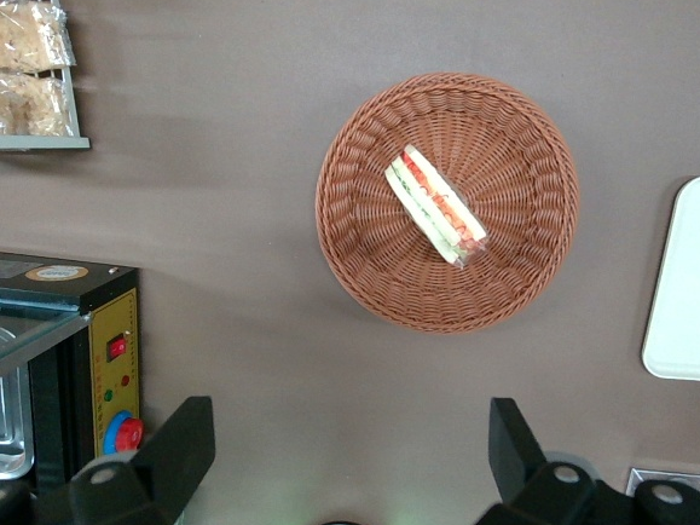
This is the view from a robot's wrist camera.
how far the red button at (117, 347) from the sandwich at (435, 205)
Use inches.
~16.5 inches.

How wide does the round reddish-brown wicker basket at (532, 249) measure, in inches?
~11.4 inches.

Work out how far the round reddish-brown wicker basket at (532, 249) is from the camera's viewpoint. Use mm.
~558 millimetres.

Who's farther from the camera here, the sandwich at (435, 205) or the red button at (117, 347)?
The red button.

